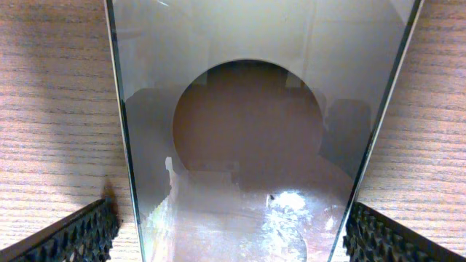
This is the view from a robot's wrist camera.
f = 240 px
Q: Compute the lateral displacement of the flat dark brown-grey phone @ [247, 160] from the center of the fingertips. Give it in mm.
A: 5 to the right
Q: Vertically, in the tool's frame, how far is it from the tool tip's line to the flat dark brown-grey phone @ [247, 160]? Give it in mm.
A: 27 up
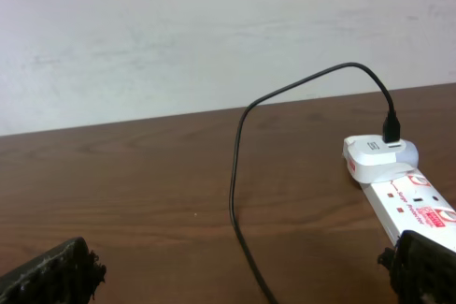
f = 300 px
Q: Compute the lateral displacement of the white adapter block @ [379, 154] from the center of the fingertips. Give it in mm.
A: 152 to the right
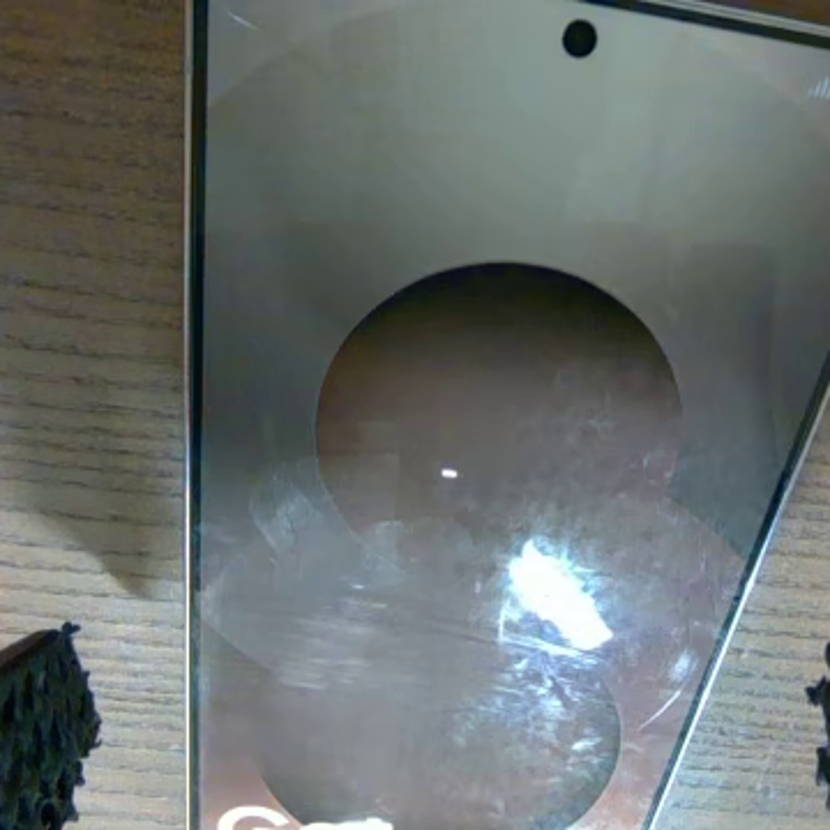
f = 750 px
Q: Compute the lateral displacement of the phone @ [492, 393] from the center of the fingertips. Give it in mm.
A: 3 to the right
